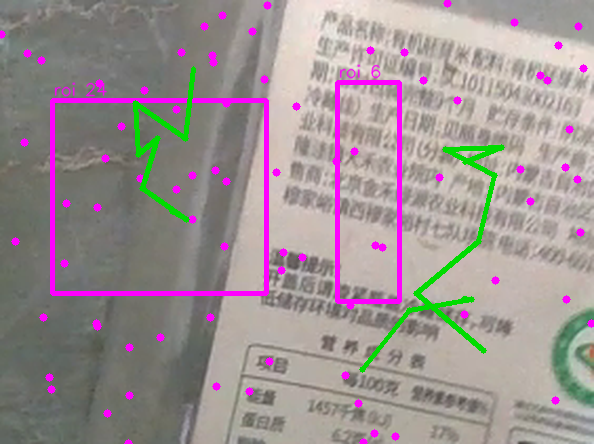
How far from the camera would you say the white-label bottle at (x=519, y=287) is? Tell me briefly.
Close to 12.2 centimetres.

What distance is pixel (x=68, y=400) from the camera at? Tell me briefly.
Close to 15.5 centimetres.

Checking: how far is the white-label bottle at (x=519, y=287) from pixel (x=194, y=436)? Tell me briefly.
Roughly 5.4 centimetres.

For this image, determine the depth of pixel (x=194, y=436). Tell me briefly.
Maybe 12.6 centimetres.

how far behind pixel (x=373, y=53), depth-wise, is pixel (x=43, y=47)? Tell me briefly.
Just about 2.9 centimetres.

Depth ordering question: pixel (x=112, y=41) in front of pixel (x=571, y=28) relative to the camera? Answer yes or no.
no

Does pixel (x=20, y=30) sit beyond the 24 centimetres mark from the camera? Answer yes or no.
no

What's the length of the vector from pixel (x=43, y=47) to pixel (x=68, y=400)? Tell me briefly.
Roughly 6.5 centimetres in a straight line.

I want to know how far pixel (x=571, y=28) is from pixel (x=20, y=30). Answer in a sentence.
That's roughly 9.6 centimetres.

